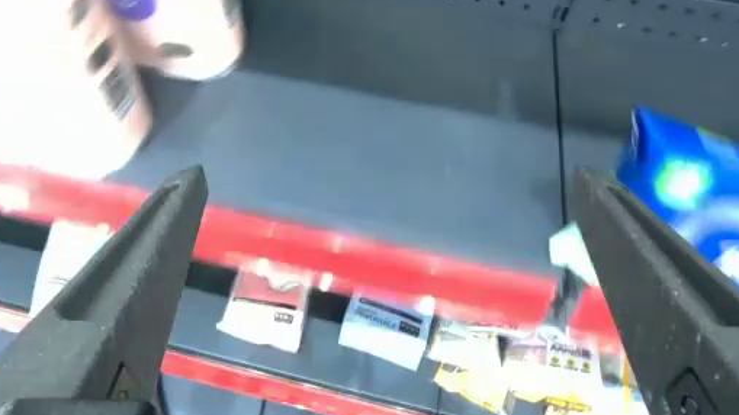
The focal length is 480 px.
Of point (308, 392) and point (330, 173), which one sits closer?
point (330, 173)

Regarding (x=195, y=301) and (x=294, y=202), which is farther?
(x=195, y=301)

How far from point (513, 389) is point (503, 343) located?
6.3 centimetres

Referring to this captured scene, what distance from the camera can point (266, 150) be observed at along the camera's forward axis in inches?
13.96

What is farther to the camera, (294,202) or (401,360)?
(401,360)

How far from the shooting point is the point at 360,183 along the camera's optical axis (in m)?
0.343

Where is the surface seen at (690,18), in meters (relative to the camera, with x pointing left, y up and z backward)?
(-0.301, 0.179, -0.460)

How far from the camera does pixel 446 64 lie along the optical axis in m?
0.436

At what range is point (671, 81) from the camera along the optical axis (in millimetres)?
453

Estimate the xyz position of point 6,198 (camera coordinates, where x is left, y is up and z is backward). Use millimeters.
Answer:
(267, 7, -339)

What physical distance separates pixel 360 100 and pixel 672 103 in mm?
280

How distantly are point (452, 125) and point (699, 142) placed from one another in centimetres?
17.6

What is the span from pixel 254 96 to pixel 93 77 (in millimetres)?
133

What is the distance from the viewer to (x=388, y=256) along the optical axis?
1.029 feet

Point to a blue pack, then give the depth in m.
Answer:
(720, 199), 0.246 m

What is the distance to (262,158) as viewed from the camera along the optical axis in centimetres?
34.8

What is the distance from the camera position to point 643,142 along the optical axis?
0.254 metres

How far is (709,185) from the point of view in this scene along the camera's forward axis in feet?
0.805
